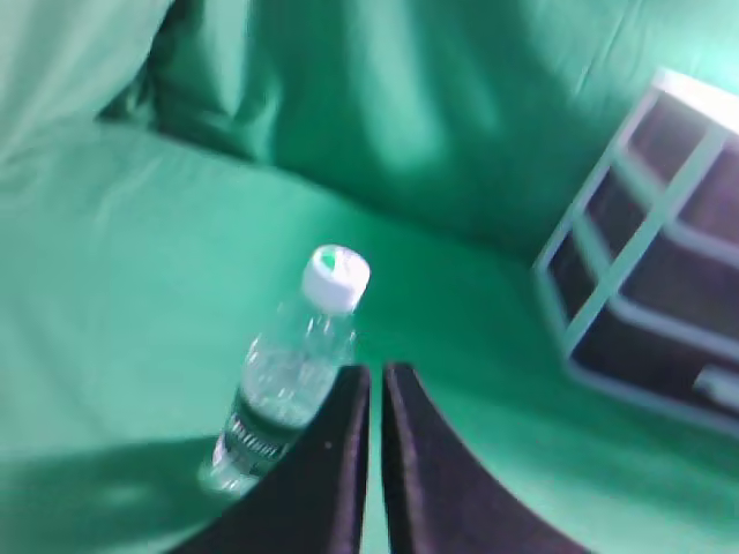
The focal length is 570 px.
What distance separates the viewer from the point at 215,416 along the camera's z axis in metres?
0.40

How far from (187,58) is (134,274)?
0.28 metres

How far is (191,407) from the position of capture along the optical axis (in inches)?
15.89

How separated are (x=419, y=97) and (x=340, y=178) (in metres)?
0.14

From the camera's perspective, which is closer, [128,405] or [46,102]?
[128,405]

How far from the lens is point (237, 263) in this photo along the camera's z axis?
55.7 centimetres

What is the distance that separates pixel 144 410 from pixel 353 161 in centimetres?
42.0

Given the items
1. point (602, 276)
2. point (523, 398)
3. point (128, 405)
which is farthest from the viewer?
point (602, 276)

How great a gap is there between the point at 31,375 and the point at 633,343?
1.687 feet

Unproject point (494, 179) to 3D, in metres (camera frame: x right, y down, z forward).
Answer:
(0.162, -0.102, 0.735)

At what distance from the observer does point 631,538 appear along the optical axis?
423 mm

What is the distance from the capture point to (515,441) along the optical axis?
471 mm

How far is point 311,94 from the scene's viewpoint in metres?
0.68

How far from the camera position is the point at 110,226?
0.54 meters

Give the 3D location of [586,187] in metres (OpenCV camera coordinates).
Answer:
(0.274, -0.090, 0.723)

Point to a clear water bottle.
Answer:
(283, 387)

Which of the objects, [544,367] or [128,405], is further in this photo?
[544,367]

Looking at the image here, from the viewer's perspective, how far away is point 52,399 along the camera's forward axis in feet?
1.23
